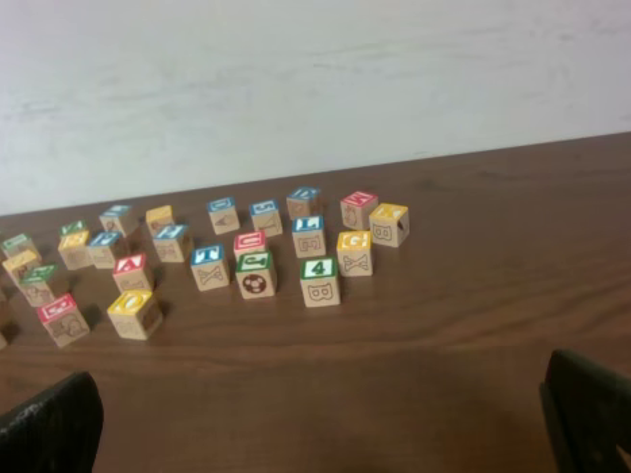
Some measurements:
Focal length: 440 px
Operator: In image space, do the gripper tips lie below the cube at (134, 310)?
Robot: Yes.
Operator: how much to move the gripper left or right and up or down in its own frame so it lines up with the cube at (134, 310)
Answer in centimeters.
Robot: Left: 14.7 cm, down: 13.2 cm.
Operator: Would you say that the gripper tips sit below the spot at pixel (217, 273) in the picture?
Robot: Yes.
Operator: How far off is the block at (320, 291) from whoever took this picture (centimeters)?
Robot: About 37.0 cm.
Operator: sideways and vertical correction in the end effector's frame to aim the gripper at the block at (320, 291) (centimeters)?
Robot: Right: 0.8 cm, down: 12.0 cm.
